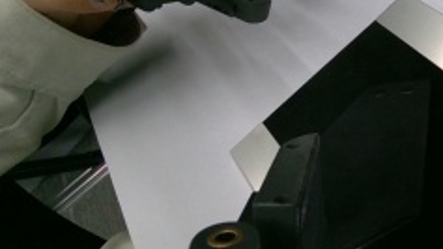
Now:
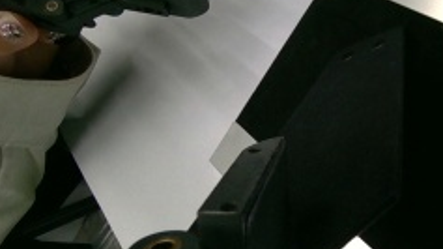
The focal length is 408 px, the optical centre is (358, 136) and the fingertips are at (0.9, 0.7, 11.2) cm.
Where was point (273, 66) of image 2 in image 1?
[308, 84]
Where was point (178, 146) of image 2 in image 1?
[200, 131]
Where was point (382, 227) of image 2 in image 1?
[386, 242]
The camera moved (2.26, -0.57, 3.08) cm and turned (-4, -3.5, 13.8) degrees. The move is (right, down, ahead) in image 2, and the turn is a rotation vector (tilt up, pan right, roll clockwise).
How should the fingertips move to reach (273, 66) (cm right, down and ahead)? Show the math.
In image 1: (308, 84)
Lens distortion: small
Corrected for the turn = (308, 84) rotated by (4, 3.5, -13.8) degrees = (318, 66)
Shift in x = 318 - 273 = 45 px
Pixels from centre = 318 - 358 = -40 px
Depth = (focal length · move right - pixels from centre · move ahead) / shift = (408 · 2.26 - (-40) · 3.08) / 45 = (922.08 - (-123.2)) / 45 = 1045.28 / 45 = 23.2 cm
Right of the camera = (x - centre x) · depth / focal length = (273 - 358) · 23.2 / 408 = -4.8 cm
Down from the camera = (y - centre y) · depth / focal length = (66 - 136) · 23.2 / 408 = -4.0 cm
Offset = (right, down, depth) - fingertips = (-4.8, -4.0, 23.2) - (0.9, 0.7, 11.2) = (-5.7, -4.7, 12.0) cm
Would the fingertips close on that exact spot? no
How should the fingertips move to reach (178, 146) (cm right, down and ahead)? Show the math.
In image 1: (200, 131)
Lens distortion: small
Corrected for the turn = (200, 131) rotated by (4, 3.5, -13.8) degrees = (228, 137)
Shift in x = 228 - 178 = 50 px
Pixels from centre = 228 - 358 = -130 px
Depth = (focal length · move right - pixels from centre · move ahead) / shift = (408 · 2.26 - (-130) · 3.08) / 50 = (922.08 - (-400.4)) / 50 = 1322.48 / 50 = 26.4 cm
Right of the camera = (x - centre x) · depth / focal length = (178 - 358) · 26.4 / 408 = -11.6 cm
Down from the camera = (y - centre y) · depth / focal length = (146 - 136) · 26.4 / 408 = 0.6 cm
Offset = (right, down, depth) - fingertips = (-11.6, 0.6, 26.4) - (0.9, 0.7, 11.2) = (-12.5, -0.1, 15.2) cm
Would the fingertips close on that exact spot? no
